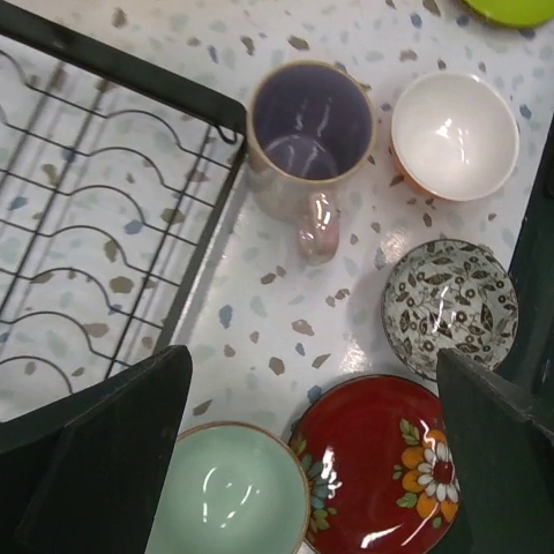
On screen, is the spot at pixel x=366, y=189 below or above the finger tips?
Above
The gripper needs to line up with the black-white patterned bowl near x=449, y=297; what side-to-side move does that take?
11.2 cm right
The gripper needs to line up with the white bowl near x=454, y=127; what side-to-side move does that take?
12.5 cm right
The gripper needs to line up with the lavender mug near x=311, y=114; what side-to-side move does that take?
1.1 cm left
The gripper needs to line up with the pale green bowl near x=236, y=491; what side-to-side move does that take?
7.1 cm left
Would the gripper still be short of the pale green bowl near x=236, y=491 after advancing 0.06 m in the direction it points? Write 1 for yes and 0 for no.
0
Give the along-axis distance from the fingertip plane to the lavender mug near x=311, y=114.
Around 24.8 cm
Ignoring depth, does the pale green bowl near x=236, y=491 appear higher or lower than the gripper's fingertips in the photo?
Lower
